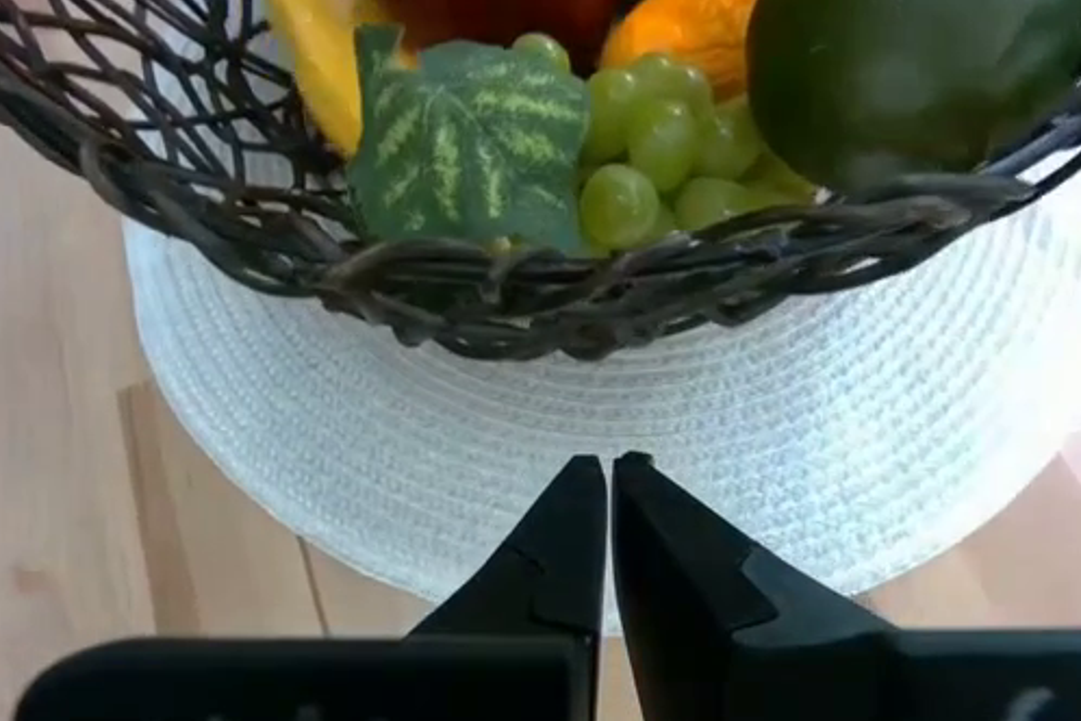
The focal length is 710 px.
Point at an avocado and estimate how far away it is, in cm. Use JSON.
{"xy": [906, 74], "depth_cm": 12.7}
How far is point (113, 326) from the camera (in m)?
0.233
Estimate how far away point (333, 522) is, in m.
0.201
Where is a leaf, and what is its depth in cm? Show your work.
Pixel: (476, 118)
Edges: (363, 130), (577, 145)
Span in pixels = sqrt((577 - 363)**2 + (145 - 130)**2) = 215 px
Real span ~ 4.5 cm
Depth = focal length * real span / span in pixels = 710 * 4.5 / 215 = 14.9 cm
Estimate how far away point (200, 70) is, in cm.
23.1
